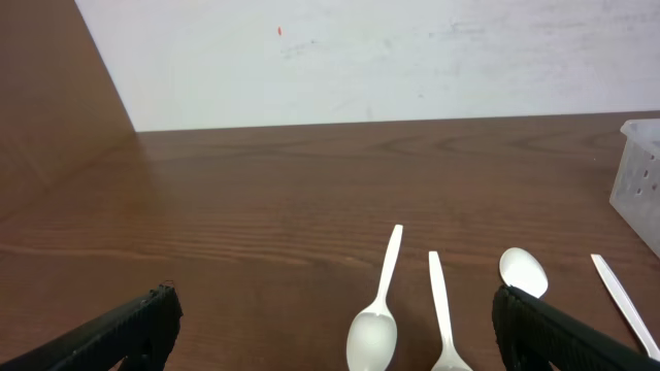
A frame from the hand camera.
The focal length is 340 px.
From the viewpoint of this photo, the spot at column 401, row 288 is 301 millimetres away.
Taking depth into account, the spot at column 173, row 96 and the spot at column 587, row 306 are 703 millimetres apart.
The depth of the spot at column 587, row 306 is 264 millimetres.
The spot at column 429, row 319 sits 271 millimetres from the camera.
Depth-wise, the spot at column 173, row 96 exceeds the spot at column 423, row 296 by 365 millimetres.
Straight-line distance, the spot at column 429, row 319 to the spot at column 401, row 288: 38 millimetres.
From where the picture was taken, the spot at column 190, row 54 is about 602 millimetres away.
